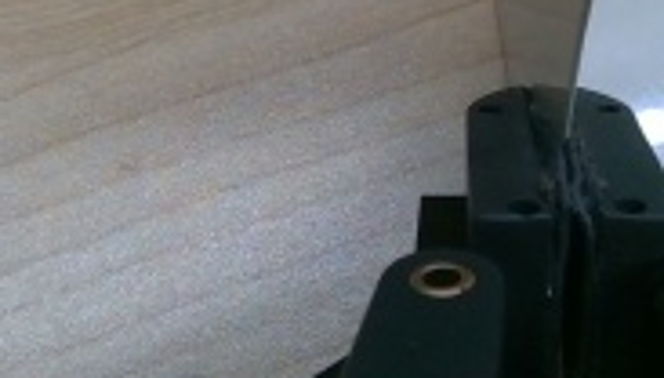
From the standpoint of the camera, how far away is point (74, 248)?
0.112 meters

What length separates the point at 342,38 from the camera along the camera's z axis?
126 mm

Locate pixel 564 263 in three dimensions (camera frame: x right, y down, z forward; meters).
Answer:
(0.024, 0.008, 0.080)

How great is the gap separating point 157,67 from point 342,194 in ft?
0.116

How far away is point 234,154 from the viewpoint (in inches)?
4.62

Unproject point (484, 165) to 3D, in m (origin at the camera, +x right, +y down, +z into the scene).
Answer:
(0.017, -0.003, 0.084)

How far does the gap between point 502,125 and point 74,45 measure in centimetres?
7.0

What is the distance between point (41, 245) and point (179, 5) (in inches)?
1.67

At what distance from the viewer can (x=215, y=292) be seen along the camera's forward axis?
10.8 cm

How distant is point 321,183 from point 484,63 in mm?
33

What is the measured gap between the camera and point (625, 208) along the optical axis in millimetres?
74

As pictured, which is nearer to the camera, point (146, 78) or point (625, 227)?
point (625, 227)

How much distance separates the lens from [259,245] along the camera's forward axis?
111 mm

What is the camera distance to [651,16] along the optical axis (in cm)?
12.6

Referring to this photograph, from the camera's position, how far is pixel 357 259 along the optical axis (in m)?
0.109

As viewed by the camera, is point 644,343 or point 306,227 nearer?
point 644,343

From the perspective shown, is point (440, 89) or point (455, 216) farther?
point (440, 89)

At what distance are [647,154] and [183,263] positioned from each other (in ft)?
0.203

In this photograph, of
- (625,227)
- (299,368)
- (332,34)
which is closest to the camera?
(625,227)

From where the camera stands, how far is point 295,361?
104 millimetres

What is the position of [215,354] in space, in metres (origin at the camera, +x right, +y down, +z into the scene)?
(-0.014, 0.020, 0.105)

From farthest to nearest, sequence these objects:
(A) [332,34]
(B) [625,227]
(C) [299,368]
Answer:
1. (A) [332,34]
2. (C) [299,368]
3. (B) [625,227]

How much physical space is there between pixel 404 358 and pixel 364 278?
0.046 m
